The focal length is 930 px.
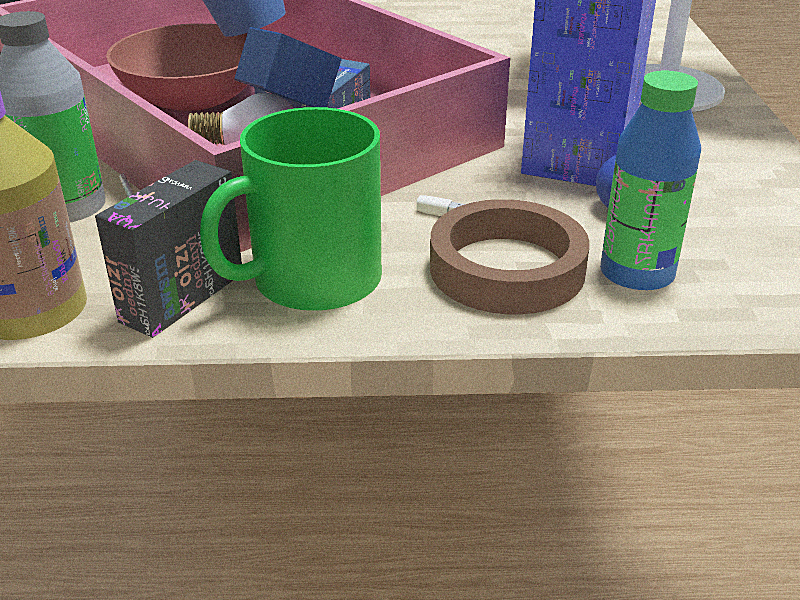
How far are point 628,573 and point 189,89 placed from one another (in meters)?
0.95

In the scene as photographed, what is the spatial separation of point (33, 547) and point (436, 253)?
1.06 meters

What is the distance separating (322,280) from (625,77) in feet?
0.86

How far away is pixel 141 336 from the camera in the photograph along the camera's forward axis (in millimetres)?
544

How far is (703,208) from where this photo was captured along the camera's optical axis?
0.67 metres

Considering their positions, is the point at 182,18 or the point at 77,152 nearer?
the point at 77,152

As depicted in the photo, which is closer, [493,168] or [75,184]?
[75,184]

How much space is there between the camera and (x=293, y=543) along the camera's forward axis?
4.536ft

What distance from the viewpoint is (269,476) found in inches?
58.86

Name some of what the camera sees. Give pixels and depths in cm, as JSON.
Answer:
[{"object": "block", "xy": [287, 67], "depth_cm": 66.5}, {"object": "plug", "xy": [435, 205], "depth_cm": 65.3}]

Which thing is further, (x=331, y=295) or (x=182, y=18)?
(x=182, y=18)

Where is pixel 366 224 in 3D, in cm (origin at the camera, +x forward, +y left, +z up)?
(54.9, 2.0, 4.5)

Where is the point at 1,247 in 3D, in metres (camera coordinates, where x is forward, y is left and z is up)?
(0.506, 0.218, 0.029)

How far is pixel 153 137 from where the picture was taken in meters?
0.64

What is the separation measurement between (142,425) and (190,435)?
3.57 inches

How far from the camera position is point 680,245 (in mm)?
576

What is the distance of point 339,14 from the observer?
0.84 meters

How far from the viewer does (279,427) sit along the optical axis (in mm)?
1589
